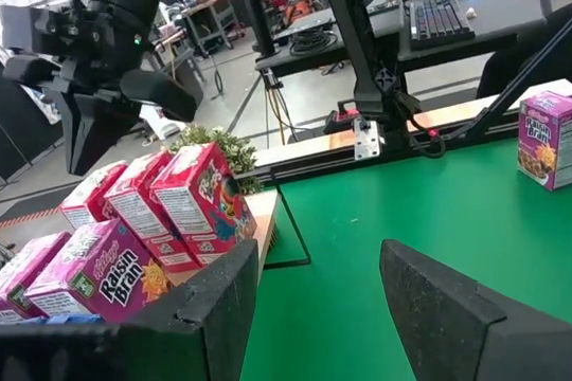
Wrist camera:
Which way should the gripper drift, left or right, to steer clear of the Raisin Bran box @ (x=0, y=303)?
right
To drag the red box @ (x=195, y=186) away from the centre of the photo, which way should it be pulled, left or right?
left
